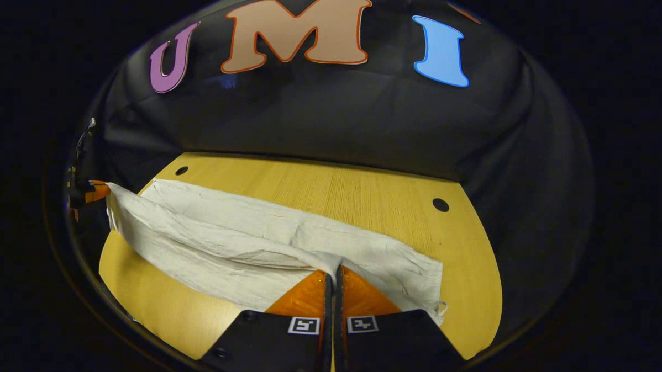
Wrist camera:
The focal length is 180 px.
[INFO] true distance the yellow wooden table at (364,196) to the surface at (250,101): 42.1 centimetres
[INFO] the surface at (287,89) z distance from camera: 38.3 centimetres
[INFO] distance from the surface at (419,179) to the surface at (322,86): 42.5 centimetres
[INFO] measured depth of the yellow wooden table at (364,196): 44.5 centimetres
